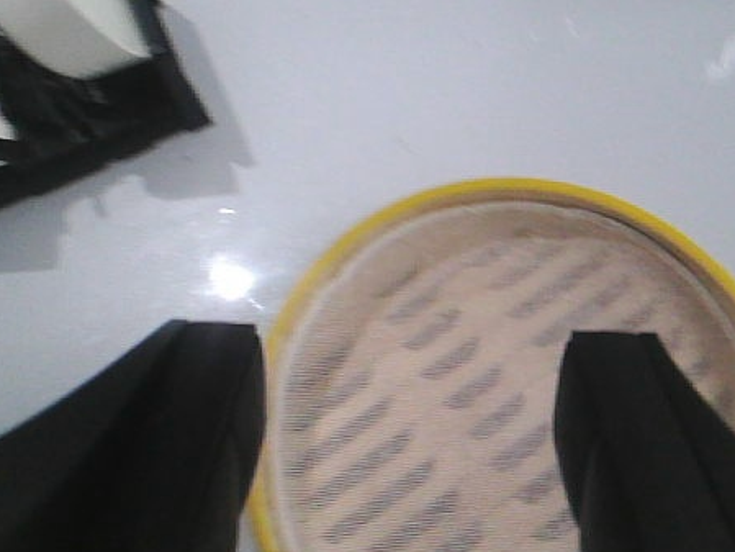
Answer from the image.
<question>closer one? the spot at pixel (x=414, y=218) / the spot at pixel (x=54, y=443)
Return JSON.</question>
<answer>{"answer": "spot at pixel (x=54, y=443)"}</answer>
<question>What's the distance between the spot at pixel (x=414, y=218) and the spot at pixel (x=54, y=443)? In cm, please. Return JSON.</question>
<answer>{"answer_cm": 26.2}</answer>
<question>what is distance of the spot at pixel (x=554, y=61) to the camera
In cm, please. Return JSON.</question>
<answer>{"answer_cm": 50.6}</answer>
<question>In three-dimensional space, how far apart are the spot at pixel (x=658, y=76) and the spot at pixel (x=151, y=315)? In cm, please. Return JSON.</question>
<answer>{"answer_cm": 34.5}</answer>
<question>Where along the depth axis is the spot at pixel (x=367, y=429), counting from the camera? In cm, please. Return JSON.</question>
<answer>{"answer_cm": 34.9}</answer>
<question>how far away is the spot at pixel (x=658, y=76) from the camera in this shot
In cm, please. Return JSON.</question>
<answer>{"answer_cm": 49.1}</answer>
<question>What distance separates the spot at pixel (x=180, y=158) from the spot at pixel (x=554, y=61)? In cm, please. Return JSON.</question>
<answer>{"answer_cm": 25.0}</answer>
